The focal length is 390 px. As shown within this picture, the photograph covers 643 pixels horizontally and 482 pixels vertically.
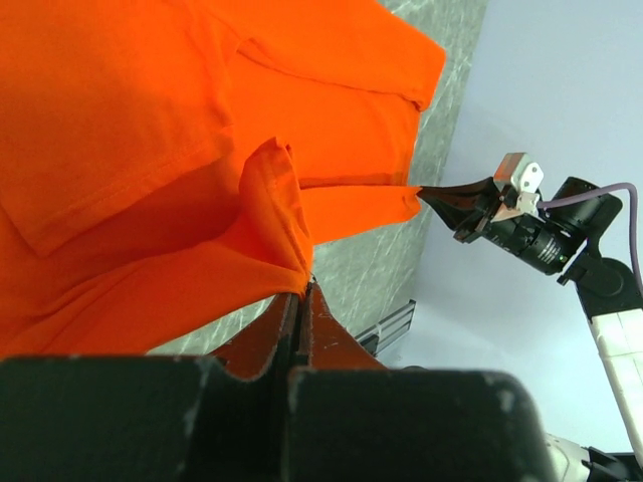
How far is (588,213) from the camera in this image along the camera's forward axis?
468 mm

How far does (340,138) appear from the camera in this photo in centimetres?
43.3

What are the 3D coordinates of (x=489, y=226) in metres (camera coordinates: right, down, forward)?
(0.210, -0.021, 0.484)

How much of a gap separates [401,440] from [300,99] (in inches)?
14.27

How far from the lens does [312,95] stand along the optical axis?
1.218 ft

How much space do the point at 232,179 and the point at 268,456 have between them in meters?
0.27

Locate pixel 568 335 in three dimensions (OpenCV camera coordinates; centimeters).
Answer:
(45.4, 16.9, 71.2)

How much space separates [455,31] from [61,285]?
643 millimetres

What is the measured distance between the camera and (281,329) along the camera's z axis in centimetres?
9.6

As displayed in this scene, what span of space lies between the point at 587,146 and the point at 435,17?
0.35 metres

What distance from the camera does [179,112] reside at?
0.26 metres

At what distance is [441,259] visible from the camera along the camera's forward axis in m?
0.83

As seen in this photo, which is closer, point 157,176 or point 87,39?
point 87,39

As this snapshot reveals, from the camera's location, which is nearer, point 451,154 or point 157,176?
point 157,176

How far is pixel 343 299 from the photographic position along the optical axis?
0.57m

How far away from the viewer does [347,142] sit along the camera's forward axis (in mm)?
446

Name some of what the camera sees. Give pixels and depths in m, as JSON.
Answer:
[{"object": "fabric", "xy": [151, 151], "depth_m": 0.251}]

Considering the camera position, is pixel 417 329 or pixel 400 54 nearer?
pixel 400 54
